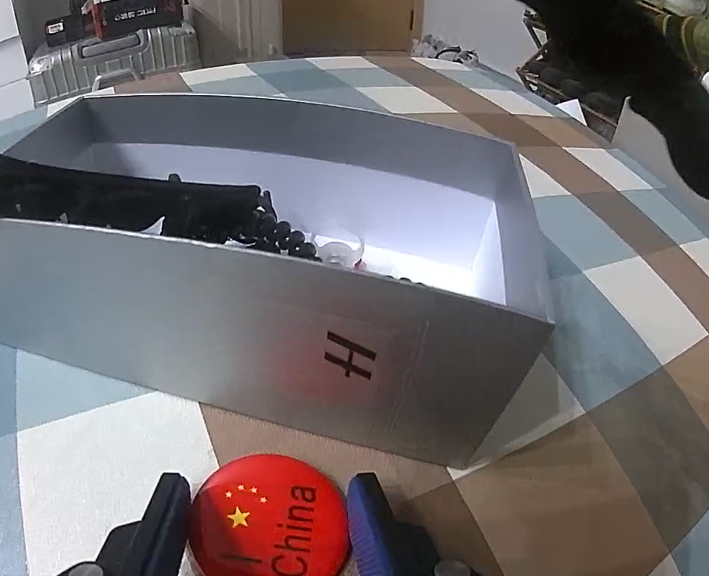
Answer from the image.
point (597, 219) z-depth - 26.7 centimeters
distance point (550, 46) to point (63, 233) - 179.1 centimeters
point (231, 30) compared to point (74, 522), nearer - Point (74, 522)
point (416, 332) camera distance - 10.0 centimeters
depth to point (63, 233) - 9.8 centimeters
estimated depth of point (550, 46) - 143.0 centimeters
3D distance between point (231, 30) and point (41, 183) - 146.8 centimeters
point (416, 332) to point (74, 522) straight line - 10.6 centimeters
